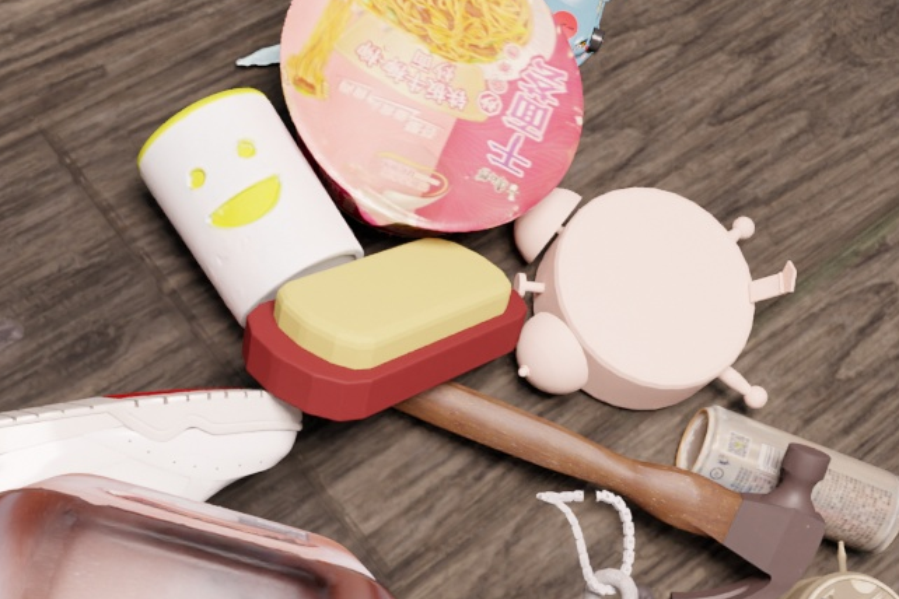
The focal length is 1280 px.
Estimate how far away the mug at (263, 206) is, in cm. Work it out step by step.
Edge pixels: (185, 107), (293, 279)
Actual size parallel to the image plane ≈ 11.3 cm
Size in pixels = √((293 - 185)² + (279 - 107)²) = 203 px
Distance = focal length · actual size / size in pixels = 1280 · 11.3 / 203 = 71.3 cm
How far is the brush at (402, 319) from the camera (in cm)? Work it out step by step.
Edge pixels: (254, 380), (502, 270)
Actual size parallel to the image plane ≈ 14.7 cm
Size in pixels = √((502 - 254)² + (380 - 270)²) = 271 px
Distance = focal length · actual size / size in pixels = 1280 · 14.7 / 271 = 69.4 cm
